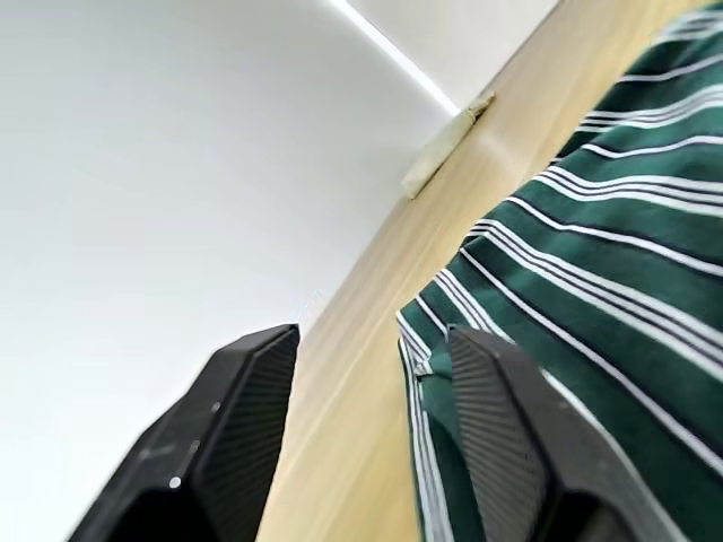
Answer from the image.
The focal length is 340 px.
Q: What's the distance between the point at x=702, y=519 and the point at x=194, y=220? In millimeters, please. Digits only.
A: 678
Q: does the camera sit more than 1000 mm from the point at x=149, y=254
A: No.
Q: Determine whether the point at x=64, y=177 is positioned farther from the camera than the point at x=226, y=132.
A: No.
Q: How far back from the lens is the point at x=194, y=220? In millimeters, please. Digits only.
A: 608
